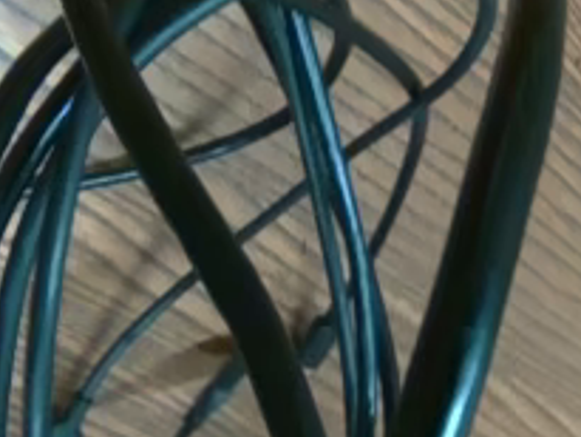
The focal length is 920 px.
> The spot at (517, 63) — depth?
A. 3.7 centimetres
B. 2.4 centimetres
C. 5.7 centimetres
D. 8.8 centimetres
D
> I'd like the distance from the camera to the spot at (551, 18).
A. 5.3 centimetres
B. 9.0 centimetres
B
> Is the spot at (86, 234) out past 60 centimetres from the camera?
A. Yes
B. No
B
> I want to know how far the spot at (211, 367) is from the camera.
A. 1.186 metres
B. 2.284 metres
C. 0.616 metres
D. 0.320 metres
D
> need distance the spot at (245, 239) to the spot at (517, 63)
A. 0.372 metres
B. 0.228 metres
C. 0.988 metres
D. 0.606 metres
B
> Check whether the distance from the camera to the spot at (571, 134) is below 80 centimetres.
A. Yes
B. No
A
